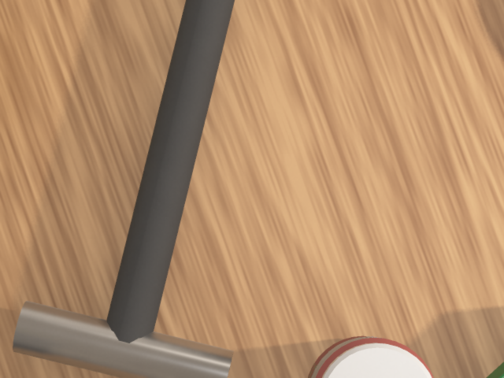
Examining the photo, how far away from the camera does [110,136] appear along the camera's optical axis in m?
0.857

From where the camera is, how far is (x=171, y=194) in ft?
2.725

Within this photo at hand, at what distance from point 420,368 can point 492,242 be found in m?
0.130

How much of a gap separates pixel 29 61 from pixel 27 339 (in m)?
0.149

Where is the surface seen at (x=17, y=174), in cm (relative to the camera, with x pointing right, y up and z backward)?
(-12.3, 0.8, -85.6)

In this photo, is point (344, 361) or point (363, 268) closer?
point (344, 361)

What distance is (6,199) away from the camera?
0.855m

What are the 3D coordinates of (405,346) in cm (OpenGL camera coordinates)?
(7.2, -7.5, -76.6)

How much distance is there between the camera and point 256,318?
85.0 centimetres

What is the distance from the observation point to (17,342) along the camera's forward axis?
825 millimetres

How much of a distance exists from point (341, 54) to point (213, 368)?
180mm

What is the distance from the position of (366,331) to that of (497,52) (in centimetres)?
16.3

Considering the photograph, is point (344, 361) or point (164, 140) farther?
point (164, 140)

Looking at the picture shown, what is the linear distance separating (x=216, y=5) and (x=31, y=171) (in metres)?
0.131

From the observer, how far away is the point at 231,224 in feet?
2.801

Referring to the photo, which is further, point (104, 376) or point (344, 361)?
point (104, 376)

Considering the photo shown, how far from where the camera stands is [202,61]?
83.6 cm

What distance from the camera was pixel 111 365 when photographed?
82.4cm

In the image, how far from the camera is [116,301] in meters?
0.829

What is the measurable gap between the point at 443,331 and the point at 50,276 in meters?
0.208

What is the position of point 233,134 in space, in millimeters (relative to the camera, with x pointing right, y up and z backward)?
(-10, 29, -857)
